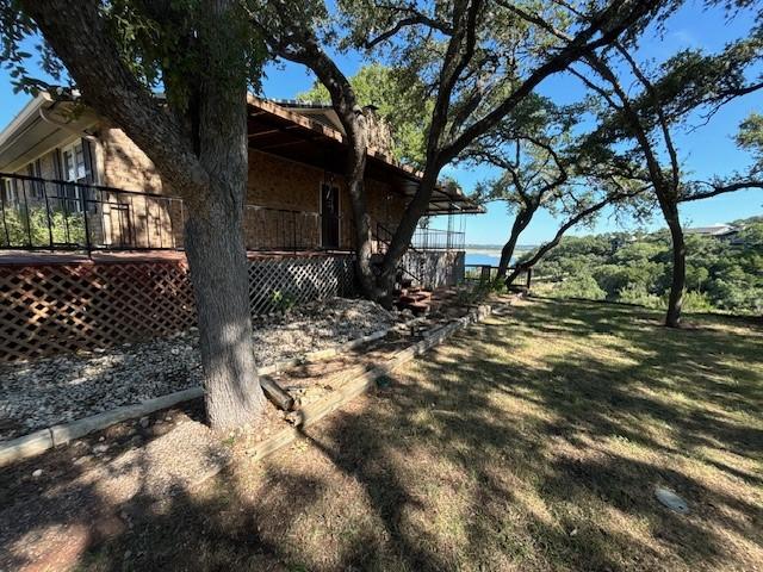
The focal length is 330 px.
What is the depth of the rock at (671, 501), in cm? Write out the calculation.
Edges: (654, 489), (688, 511)
Real size ≈ 27.4 cm
Size in pixels = √((688 − 654)² + (511 − 489)²) = 40 px
Distance = focal length × real size ÷ size in pixels = 330 × 27.4 ÷ 40 = 226.1 cm
